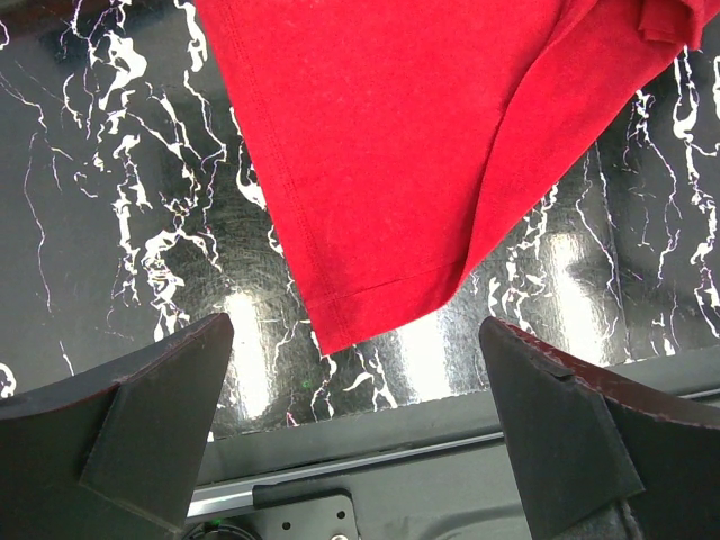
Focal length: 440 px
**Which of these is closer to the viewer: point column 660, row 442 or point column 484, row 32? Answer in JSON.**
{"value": "point column 660, row 442"}

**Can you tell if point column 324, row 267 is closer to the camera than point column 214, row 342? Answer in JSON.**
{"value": false}

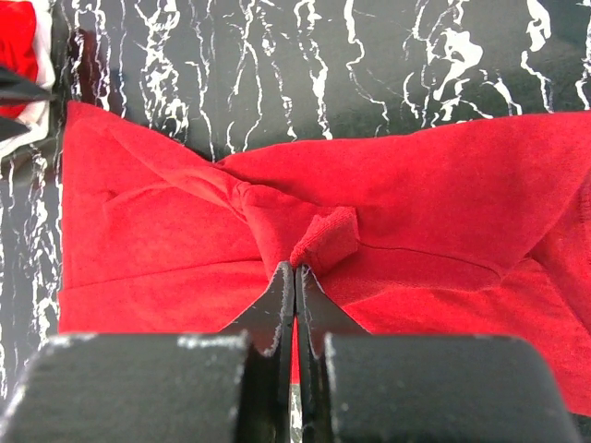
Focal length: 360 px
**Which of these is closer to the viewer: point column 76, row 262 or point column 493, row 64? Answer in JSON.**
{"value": "point column 493, row 64"}

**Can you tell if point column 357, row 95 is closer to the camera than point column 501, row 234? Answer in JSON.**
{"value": false}

